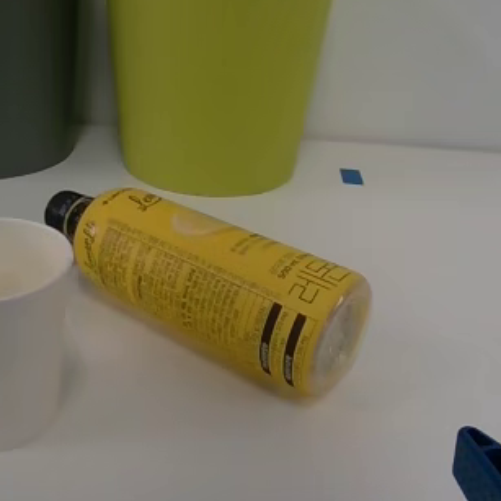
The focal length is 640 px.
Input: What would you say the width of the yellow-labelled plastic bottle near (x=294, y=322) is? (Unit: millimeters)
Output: Around 65 mm.
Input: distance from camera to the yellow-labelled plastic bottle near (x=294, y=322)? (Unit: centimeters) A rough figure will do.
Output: Around 29 cm.
